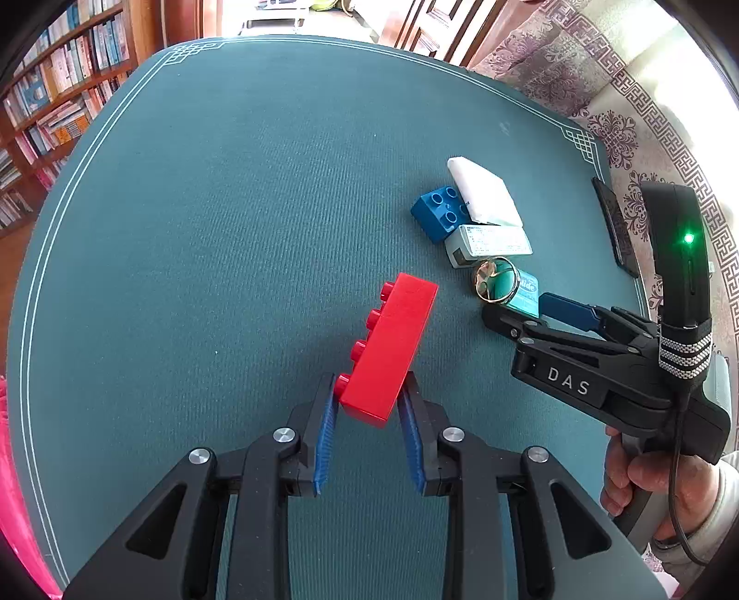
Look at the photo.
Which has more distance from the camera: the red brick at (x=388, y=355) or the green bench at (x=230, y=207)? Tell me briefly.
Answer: The green bench, by depth.
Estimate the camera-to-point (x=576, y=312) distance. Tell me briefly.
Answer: Looks like 17.0 cm.
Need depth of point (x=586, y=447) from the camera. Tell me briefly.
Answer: 18.6 cm, roughly.
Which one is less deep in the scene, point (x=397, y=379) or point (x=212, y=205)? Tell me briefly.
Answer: Point (x=397, y=379) is closer.
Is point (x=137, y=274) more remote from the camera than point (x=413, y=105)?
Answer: Nope.
